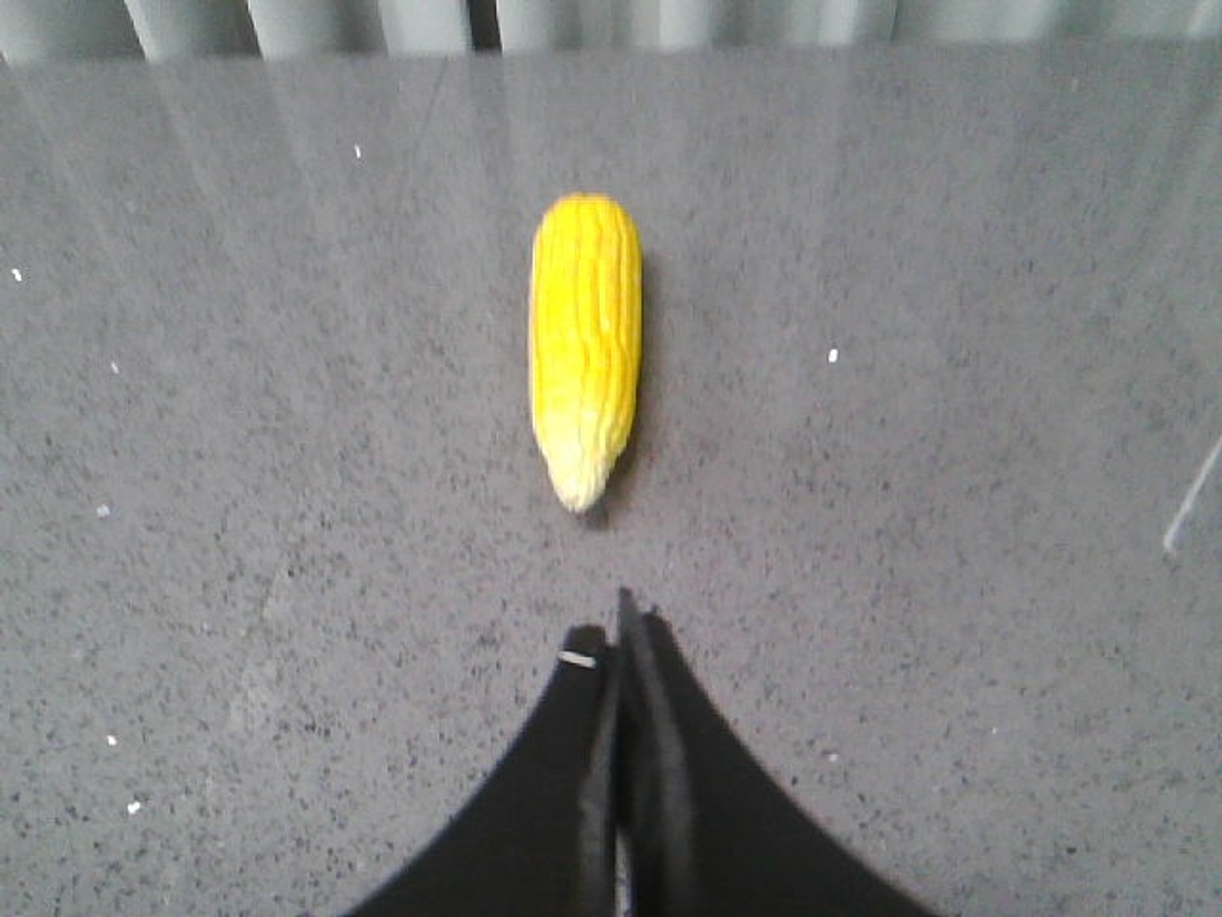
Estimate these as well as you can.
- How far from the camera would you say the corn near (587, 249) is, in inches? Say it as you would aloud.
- Seventeen inches
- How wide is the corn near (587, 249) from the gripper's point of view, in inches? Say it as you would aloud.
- Two inches
